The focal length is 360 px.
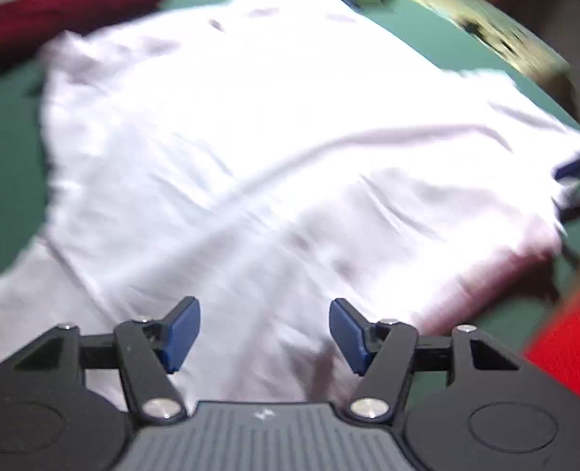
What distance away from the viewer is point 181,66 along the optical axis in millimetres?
353

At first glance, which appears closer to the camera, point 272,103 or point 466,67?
point 272,103

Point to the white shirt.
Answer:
(256, 149)

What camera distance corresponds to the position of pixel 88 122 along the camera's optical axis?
29.1 centimetres

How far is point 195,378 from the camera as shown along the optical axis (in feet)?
0.609

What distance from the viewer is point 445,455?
0.047 meters

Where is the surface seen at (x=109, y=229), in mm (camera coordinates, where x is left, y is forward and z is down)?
(130, 233, -4)

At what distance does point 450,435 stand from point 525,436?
1.6cm

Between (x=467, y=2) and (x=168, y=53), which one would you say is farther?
(x=467, y=2)

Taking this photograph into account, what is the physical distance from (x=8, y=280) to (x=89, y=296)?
7.2 cm

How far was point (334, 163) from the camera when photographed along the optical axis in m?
0.261

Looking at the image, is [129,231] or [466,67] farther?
[466,67]

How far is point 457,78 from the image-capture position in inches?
15.44

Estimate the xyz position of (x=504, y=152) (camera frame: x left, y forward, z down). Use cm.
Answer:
(-23.2, 32.3, -8.6)

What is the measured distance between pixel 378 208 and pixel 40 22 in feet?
1.633

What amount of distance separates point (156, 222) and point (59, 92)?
22.1cm

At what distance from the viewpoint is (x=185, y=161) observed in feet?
0.918

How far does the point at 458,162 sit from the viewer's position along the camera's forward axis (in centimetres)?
29.0
